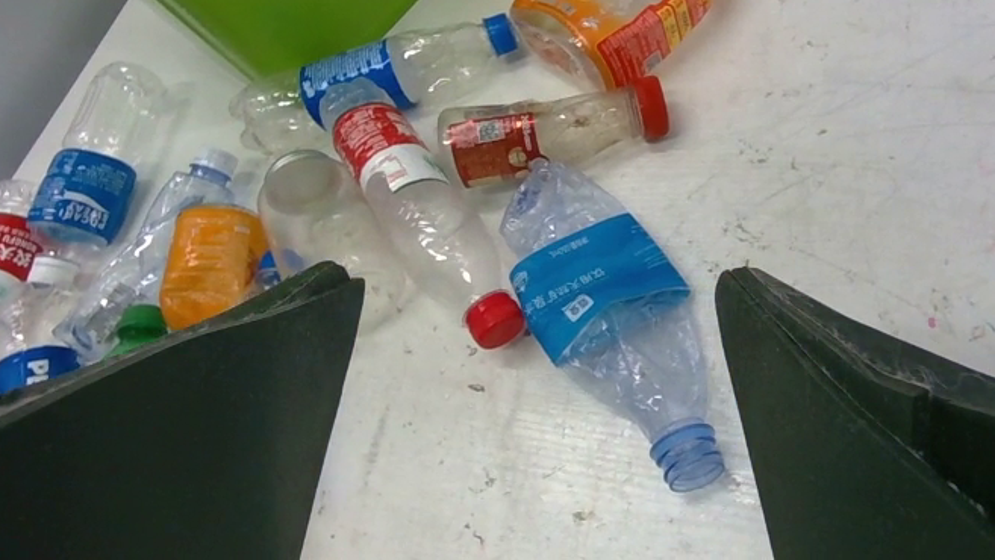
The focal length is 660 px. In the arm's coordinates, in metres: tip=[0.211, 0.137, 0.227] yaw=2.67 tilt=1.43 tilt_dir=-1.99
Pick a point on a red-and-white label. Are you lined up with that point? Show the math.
Red-and-white label: pixel (380, 147)
Spot straight below the gripper: (676, 440)
Offset right in the picture ≈ -0.165 m
Offset up in the picture ≈ 0.183 m
Picture right, in the arm's axes = (cos(yaw), sin(yaw)) = (cos(2.67), sin(2.67)) = (-0.891, 0.454)
Picture up, in the arm's axes = (-sin(yaw), cos(yaw)) = (-0.454, -0.891)
Move = offset right × picture right + offset up × picture up = -0.165 × (-0.891, 0.454) + 0.183 × (-0.454, -0.891) = (0.064, -0.238) m
Target = tip + move = (0.211, 0.137) + (0.064, -0.238) = (0.275, -0.101) m
Distance to move = √(0.064² + (-0.238)²) = 0.246 m
Lined up (within 0.02 m)? 0.246 ≥ 0.02, so no
